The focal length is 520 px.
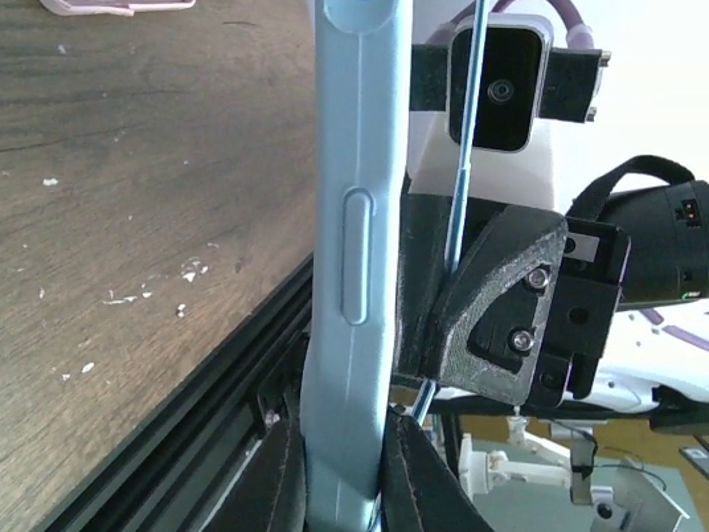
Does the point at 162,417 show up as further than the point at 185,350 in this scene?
No

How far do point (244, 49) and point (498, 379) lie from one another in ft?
1.438

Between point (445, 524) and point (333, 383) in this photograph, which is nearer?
point (445, 524)

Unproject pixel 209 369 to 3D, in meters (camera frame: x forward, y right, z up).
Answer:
(0.402, -0.113, -0.081)

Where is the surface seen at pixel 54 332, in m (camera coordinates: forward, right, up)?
(0.270, -0.159, -0.036)

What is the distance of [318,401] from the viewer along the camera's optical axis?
0.079 meters

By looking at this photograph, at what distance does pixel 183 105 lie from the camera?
1.285ft

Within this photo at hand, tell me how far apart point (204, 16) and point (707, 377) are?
48.4cm

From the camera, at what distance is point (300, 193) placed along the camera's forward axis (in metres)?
0.593

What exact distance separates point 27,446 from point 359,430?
244mm

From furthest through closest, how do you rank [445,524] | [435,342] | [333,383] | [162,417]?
[162,417]
[435,342]
[333,383]
[445,524]

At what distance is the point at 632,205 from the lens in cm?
24.3

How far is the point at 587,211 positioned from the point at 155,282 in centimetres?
26.9

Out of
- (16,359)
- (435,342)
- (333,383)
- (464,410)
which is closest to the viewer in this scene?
(333,383)

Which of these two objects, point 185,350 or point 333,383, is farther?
point 185,350

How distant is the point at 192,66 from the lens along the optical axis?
407mm

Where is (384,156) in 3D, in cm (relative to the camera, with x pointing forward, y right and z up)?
(6.9, 0.4, 1.5)

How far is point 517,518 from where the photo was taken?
3391mm

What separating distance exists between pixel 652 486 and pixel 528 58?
0.878 metres

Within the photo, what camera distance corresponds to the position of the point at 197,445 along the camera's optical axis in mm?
378

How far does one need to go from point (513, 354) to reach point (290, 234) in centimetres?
41.4

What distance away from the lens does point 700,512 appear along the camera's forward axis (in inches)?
131.93

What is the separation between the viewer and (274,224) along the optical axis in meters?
0.524
